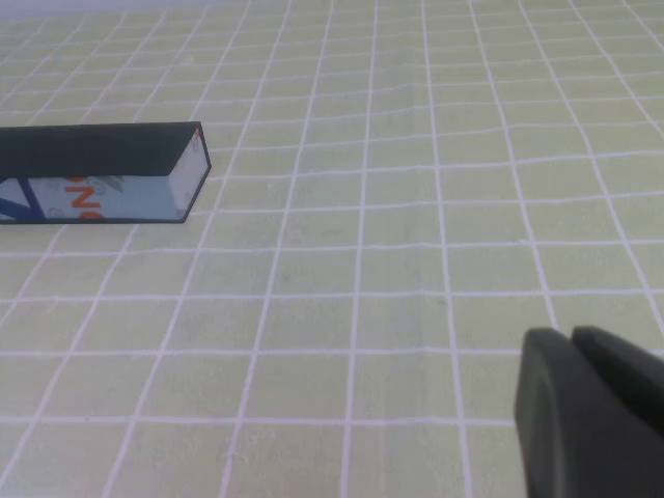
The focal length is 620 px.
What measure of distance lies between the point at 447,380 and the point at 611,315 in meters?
0.093

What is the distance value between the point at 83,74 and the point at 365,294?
384 mm

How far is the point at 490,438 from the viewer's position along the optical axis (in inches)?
10.38

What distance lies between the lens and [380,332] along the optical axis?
312 mm

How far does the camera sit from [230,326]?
321 millimetres

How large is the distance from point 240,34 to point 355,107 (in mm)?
196

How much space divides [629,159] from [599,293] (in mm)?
137

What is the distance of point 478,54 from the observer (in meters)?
0.553

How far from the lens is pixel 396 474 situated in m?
0.254

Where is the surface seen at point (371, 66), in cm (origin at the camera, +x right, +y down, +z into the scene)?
(4.2, -16.5, 54.6)

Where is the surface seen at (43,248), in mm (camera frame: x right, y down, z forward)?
(-169, -5, 379)

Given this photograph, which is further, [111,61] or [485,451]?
[111,61]

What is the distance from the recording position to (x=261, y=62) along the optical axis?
1.865ft

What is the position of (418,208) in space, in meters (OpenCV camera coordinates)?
(0.059, -0.030, 0.387)

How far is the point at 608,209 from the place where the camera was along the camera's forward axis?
0.376 meters

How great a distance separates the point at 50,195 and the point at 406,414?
264 millimetres

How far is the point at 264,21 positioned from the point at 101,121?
23.0cm

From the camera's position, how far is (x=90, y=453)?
0.884ft

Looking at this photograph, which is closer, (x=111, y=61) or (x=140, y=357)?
(x=140, y=357)

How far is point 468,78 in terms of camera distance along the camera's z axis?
1.699 feet

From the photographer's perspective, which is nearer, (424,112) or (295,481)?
(295,481)

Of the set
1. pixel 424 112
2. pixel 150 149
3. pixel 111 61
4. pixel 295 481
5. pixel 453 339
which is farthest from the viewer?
pixel 111 61

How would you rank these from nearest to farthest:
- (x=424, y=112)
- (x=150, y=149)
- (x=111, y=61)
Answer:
(x=150, y=149) → (x=424, y=112) → (x=111, y=61)
